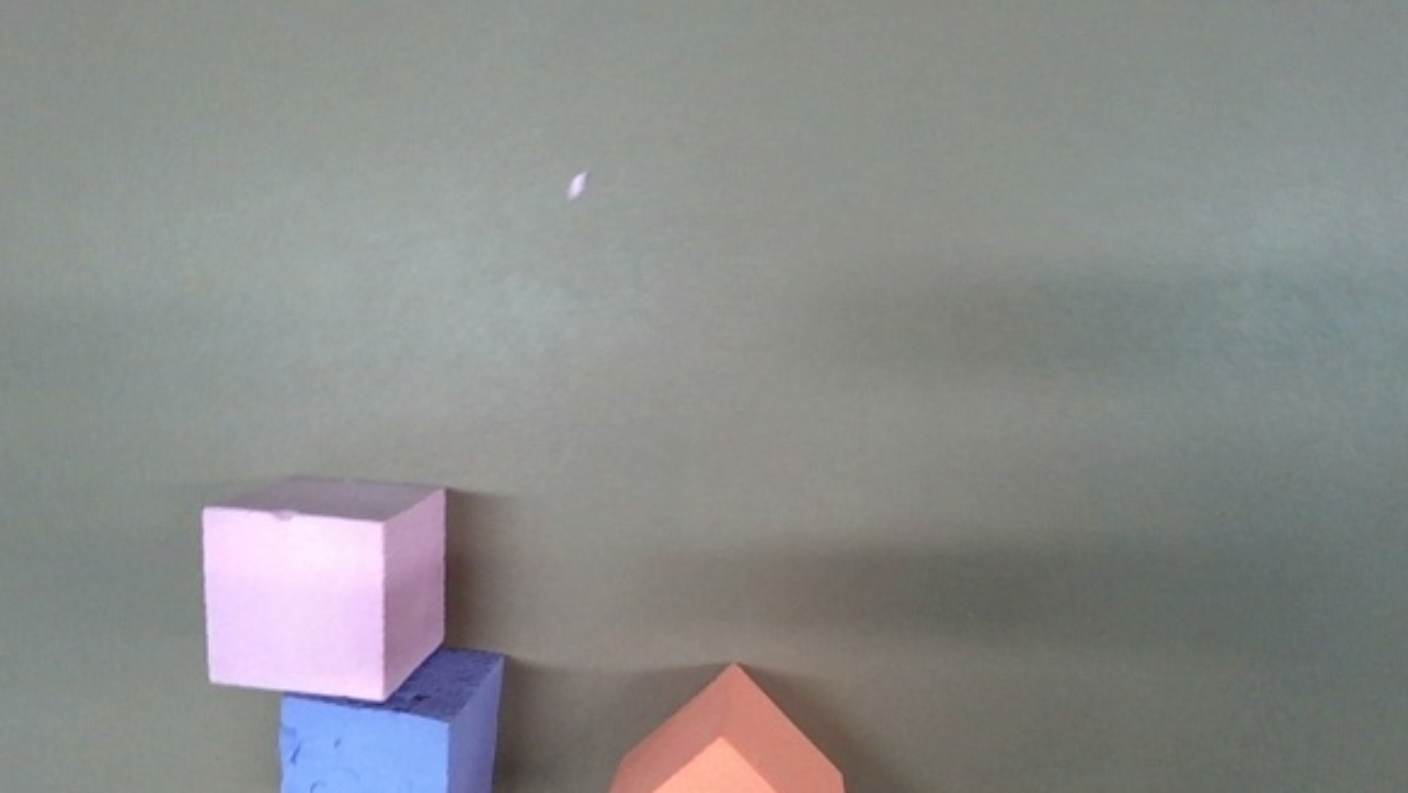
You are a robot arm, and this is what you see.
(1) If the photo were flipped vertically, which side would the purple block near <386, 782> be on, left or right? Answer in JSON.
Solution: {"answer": "left"}
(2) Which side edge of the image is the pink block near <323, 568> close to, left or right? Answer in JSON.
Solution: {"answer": "left"}
